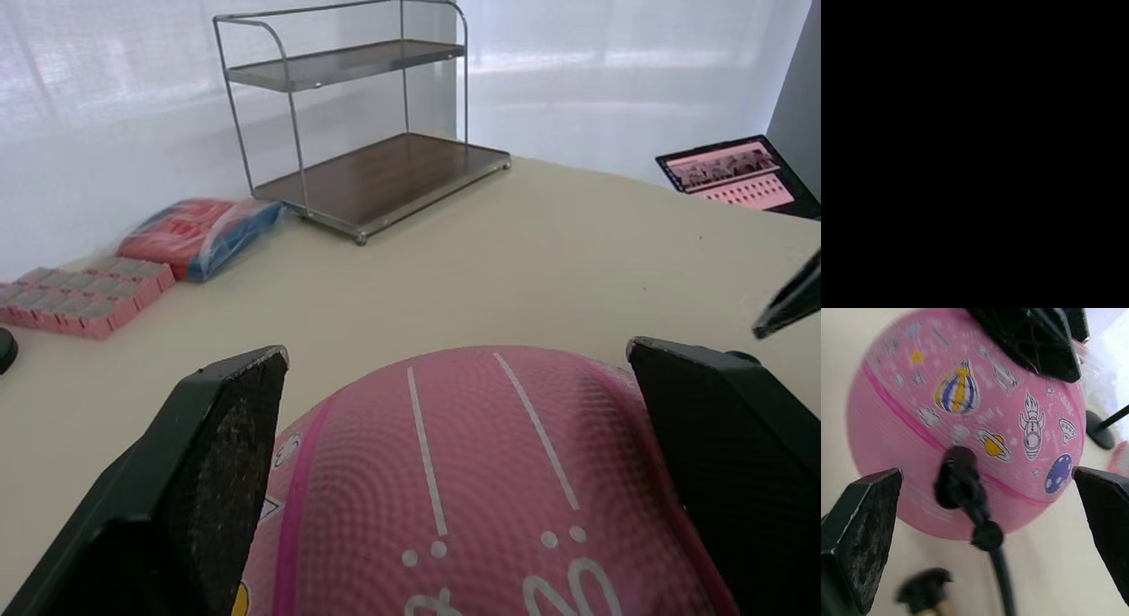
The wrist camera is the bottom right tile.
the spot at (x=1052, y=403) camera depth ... 5.6 inches.
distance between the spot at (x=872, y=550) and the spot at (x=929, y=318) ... 4.7 inches.
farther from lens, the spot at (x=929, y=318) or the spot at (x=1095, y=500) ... The spot at (x=929, y=318).
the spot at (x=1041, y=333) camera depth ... 4.7 inches.
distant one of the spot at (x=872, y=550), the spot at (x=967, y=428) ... The spot at (x=967, y=428).
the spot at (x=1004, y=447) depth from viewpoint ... 5.2 inches.
